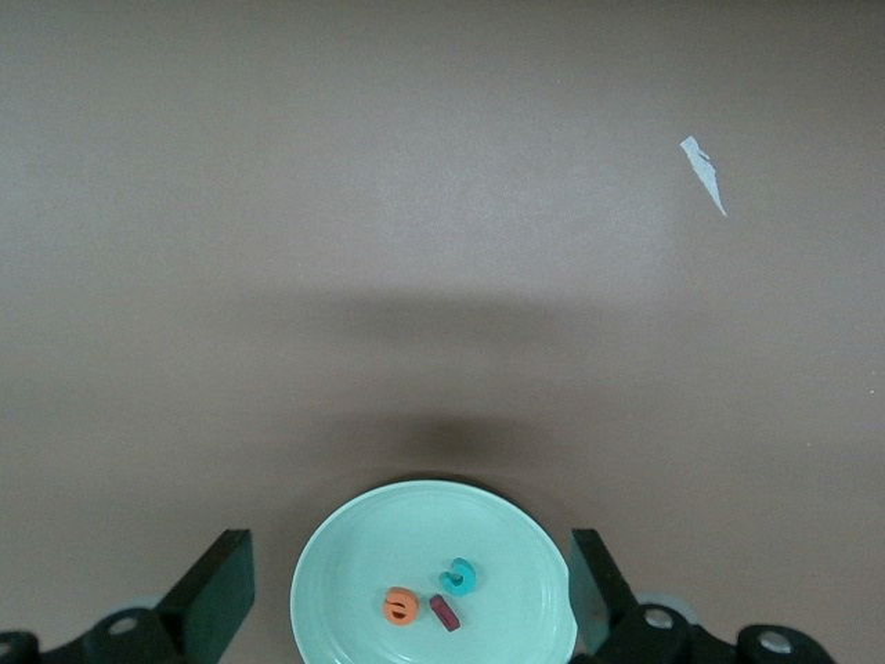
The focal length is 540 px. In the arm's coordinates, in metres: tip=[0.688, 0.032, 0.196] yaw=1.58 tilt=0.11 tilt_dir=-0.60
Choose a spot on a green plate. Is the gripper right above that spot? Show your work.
Green plate: at (338, 555)
Spot straight below the gripper: (451, 375)
Offset right in the picture ≈ -0.080 m
Offset up in the picture ≈ -0.126 m
Picture right, in the arm's axes = (cos(yaw), sin(yaw)) = (cos(1.58), sin(1.58)) = (-0.009, 1.000)
Picture up, in the arm's axes = (-sin(yaw), cos(yaw)) = (-1.000, -0.009)
Move = offset right × picture right + offset up × picture up = -0.080 × (-0.009, 1.000) + (-0.126) × (-1.000, -0.009) = (0.127, -0.079) m
Goal = tip + move = (0.688, 0.032) + (0.127, -0.079) = (0.815, -0.047) m
Distance to move = √(0.127² + (-0.079)²) = 0.150 m
Lined up (within 0.02 m)? 0.150 ≥ 0.02, so no
